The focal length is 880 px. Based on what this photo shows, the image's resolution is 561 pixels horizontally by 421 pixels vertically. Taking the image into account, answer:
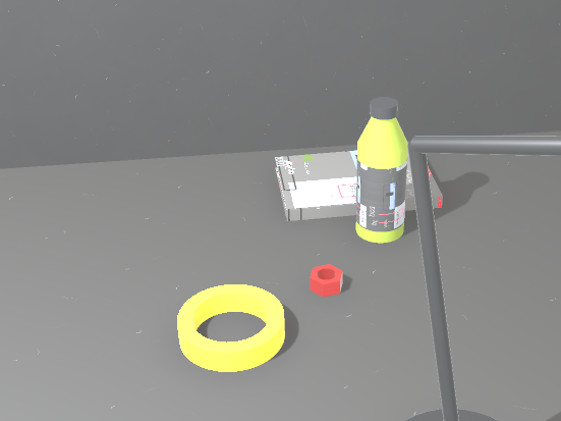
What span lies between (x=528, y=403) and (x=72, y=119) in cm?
72.2

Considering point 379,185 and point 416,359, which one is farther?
point 379,185

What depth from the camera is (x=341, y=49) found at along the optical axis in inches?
46.78

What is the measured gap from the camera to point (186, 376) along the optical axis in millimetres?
833

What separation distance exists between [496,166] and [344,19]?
0.907 ft

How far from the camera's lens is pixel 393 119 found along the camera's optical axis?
948mm

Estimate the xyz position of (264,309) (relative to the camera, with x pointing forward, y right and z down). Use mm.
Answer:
(889, -16, 99)

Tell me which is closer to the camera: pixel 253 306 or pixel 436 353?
pixel 436 353

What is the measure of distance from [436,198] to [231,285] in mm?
296

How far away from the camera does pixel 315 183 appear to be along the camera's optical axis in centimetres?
109.4

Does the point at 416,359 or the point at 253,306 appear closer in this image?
the point at 416,359

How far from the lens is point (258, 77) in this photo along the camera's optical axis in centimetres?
120.0

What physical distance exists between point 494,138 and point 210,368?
0.40 metres

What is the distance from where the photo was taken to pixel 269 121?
1.24m

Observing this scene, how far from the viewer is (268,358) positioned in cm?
84.7

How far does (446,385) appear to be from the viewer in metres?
0.67

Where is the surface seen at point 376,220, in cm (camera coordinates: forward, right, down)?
(99.5, 10.8, 1.1)
